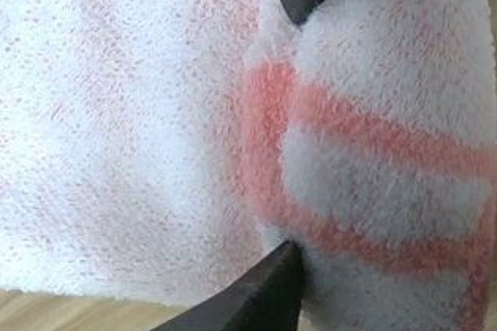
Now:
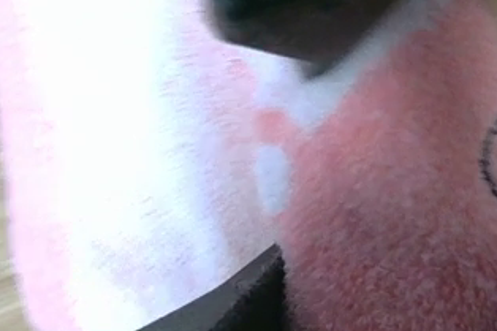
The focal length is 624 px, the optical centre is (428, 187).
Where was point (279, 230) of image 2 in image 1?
moved
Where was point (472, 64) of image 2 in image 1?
moved
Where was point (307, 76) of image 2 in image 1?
moved
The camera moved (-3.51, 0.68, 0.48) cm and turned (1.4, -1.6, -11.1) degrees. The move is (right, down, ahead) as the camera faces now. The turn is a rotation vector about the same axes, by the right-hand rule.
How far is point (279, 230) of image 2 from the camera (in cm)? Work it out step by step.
Match in image 1: it moved, so can't triangulate
Estimated depth ≈ 12.3 cm
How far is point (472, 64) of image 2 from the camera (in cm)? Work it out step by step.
Match in image 1: it moved, so can't triangulate
Estimated depth ≈ 11.0 cm
